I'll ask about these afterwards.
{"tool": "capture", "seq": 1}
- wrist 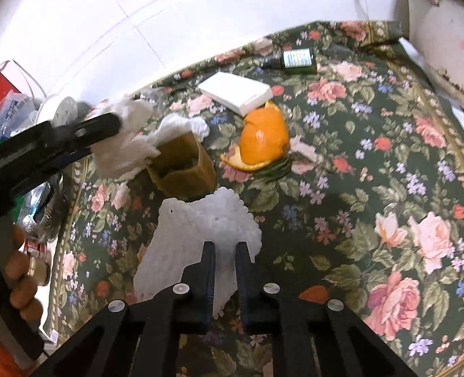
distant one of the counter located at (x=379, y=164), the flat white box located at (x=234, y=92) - the flat white box
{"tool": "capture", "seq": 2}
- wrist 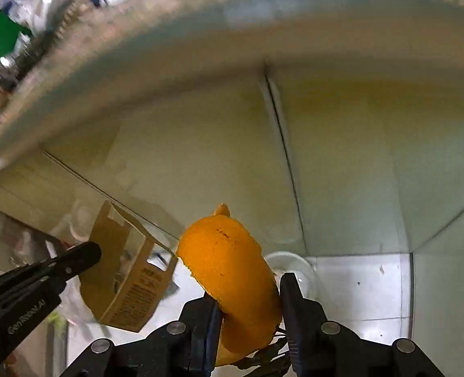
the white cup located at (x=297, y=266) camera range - 633 mm
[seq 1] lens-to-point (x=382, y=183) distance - 164 mm
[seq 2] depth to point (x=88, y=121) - 234 mm
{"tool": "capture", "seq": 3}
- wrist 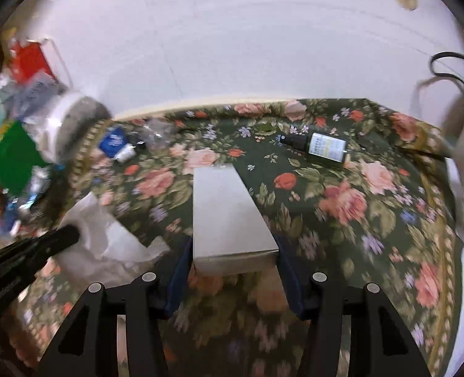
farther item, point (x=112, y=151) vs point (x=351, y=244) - point (x=112, y=151)
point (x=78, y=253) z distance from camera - 122 mm
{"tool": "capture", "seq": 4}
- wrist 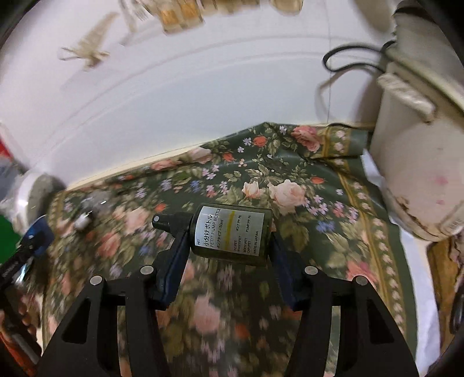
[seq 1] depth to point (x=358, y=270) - 140 mm
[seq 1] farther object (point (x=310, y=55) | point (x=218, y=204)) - point (x=310, y=55)
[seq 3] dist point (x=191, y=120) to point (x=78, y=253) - 285 mm
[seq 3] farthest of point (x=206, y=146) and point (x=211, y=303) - point (x=206, y=146)
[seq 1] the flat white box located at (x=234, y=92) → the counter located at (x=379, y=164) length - 198 mm
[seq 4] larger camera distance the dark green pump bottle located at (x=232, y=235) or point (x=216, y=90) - point (x=216, y=90)
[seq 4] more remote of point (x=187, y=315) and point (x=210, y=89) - point (x=210, y=89)
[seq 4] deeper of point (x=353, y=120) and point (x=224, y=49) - point (x=353, y=120)
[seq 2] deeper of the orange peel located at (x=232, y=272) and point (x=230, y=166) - point (x=230, y=166)
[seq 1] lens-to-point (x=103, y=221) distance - 280 mm
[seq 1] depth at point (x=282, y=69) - 286 mm
